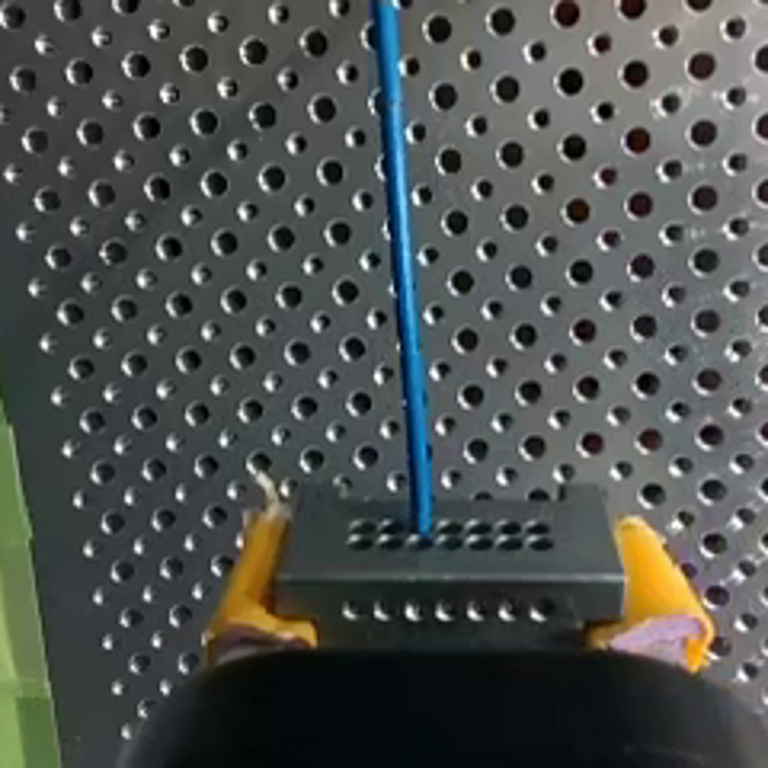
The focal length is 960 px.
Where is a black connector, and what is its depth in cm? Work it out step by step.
Pixel: (523, 587)
Opposite edges: (283, 562), (622, 567)
Size in pixels = √((622 − 283)² + (567 − 562)²) = 339 px
Physical size ≈ 4.0 cm
Depth = focal length × physical size / size in pixels = 960 × 4.0 / 339 = 11.3 cm
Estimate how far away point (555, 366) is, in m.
0.332
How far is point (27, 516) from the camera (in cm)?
36.9
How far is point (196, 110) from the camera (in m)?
0.320
